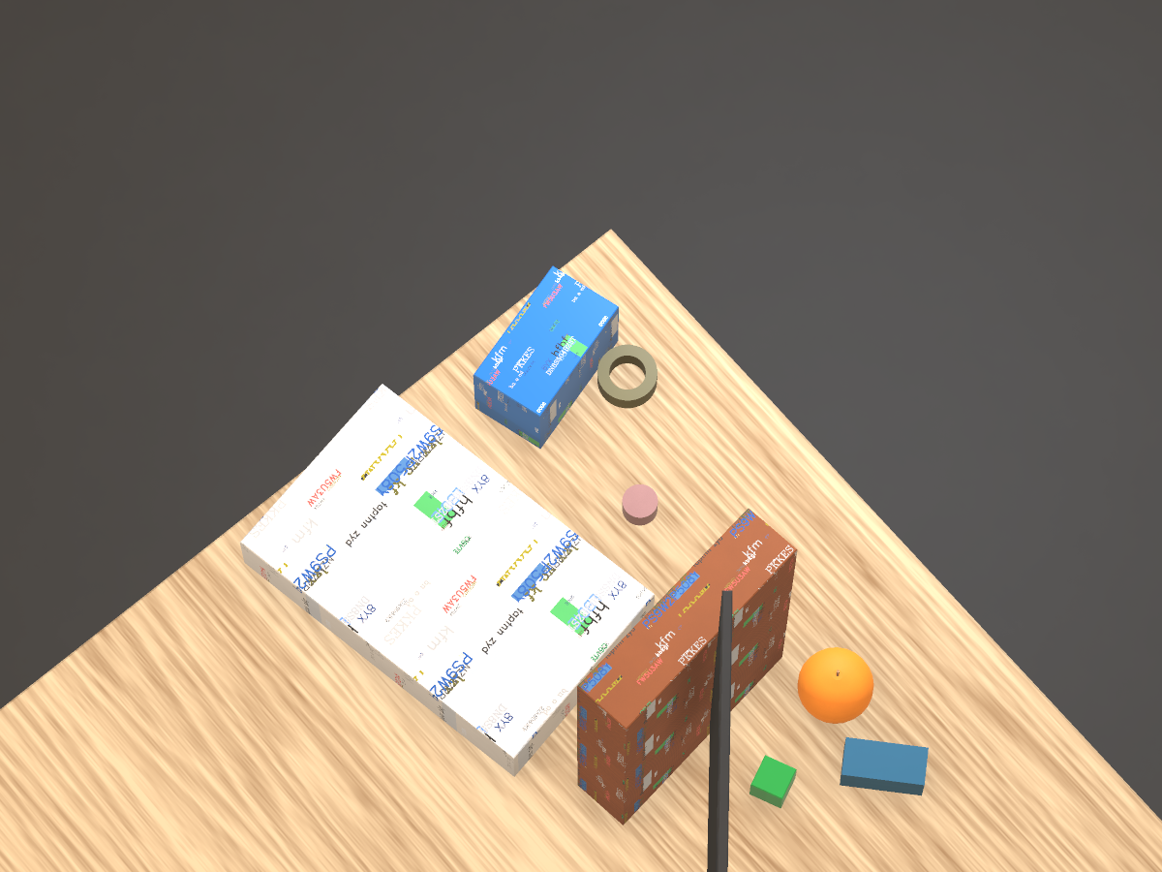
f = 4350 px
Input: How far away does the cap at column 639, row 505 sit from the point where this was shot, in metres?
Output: Around 3.75 m
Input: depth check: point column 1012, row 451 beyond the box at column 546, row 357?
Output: Yes
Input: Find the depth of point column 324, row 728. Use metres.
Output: Around 3.70 m
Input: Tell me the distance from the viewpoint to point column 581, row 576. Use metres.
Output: Around 3.69 m
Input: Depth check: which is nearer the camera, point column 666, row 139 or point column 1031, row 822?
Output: Point column 1031, row 822
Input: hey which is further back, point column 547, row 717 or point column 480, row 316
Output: Point column 480, row 316
